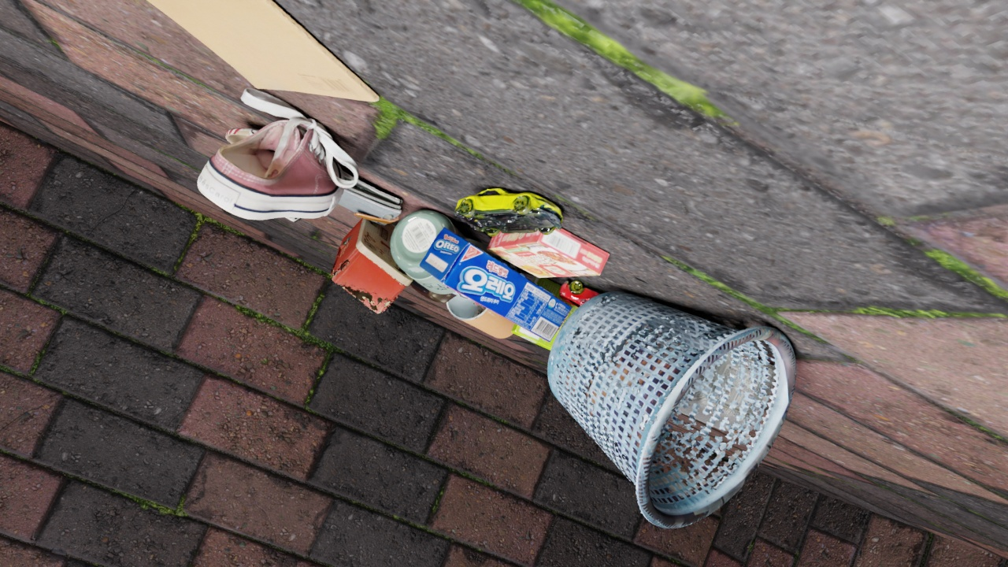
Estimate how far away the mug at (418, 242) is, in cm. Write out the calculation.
Edge pixels: (431, 209), (431, 292)
Physical size ≈ 10.0 cm
Apparent size = 292 − 209 = 83 px
Focal length ≈ 720 px
Distance = focal length × physical size / apparent size = 720 × 10.0 / 83 = 86.7 cm
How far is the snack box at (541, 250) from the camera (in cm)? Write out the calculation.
Edge pixels: (495, 254), (606, 251)
Physical size ≈ 11.6 cm
Apparent size = √((606 − 495)² + (254 − 251)²) = 111 px
Distance = focal length × physical size / apparent size = 720 × 11.6 / 111 = 75.2 cm
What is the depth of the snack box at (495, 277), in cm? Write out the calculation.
Edge pixels: (428, 248), (559, 328)
Physical size ≈ 18.2 cm
Apparent size = √((559 − 428)² + (328 − 248)²) = 153 px
Distance = focal length × physical size / apparent size = 720 × 18.2 / 153 = 85.6 cm
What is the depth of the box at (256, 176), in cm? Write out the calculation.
Edge pixels: (266, 125), (266, 220)
Physical size ≈ 11.3 cm
Apparent size = 220 − 125 = 95 px
Distance = focal length × physical size / apparent size = 720 × 11.3 / 95 = 85.6 cm
